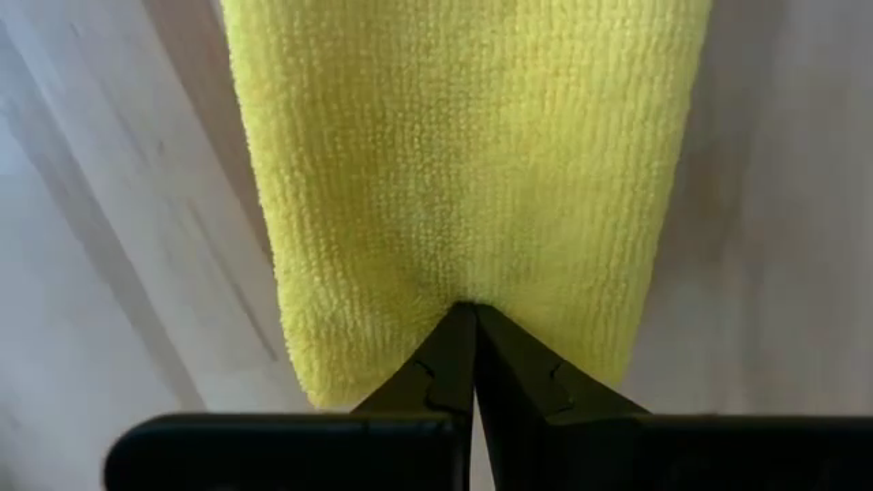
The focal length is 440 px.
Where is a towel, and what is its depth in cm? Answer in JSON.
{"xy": [465, 123], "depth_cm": 8.5}
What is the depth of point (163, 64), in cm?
8.6
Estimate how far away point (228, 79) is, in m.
0.087
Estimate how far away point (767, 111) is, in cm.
8.7
